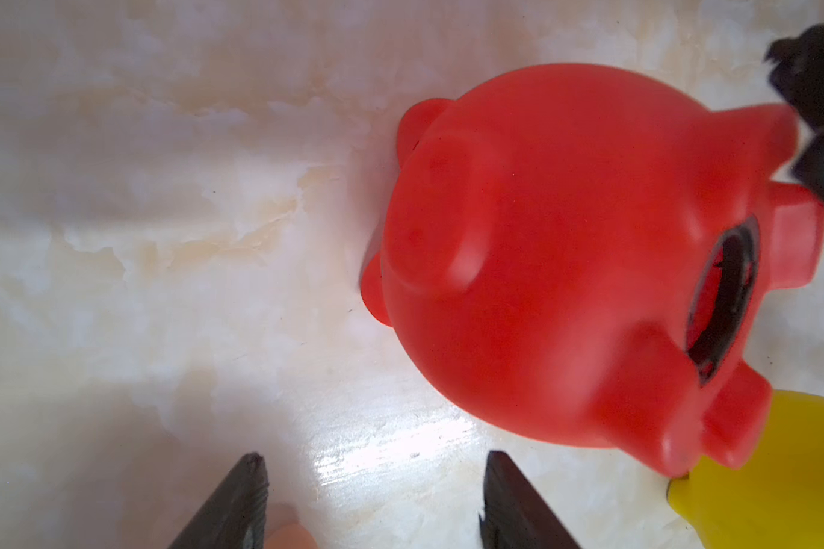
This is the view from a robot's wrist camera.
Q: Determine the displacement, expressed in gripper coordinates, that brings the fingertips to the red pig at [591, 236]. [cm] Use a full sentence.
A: It's 4.6 centimetres to the right, 5.2 centimetres up and 1.5 centimetres forward in the gripper's frame.
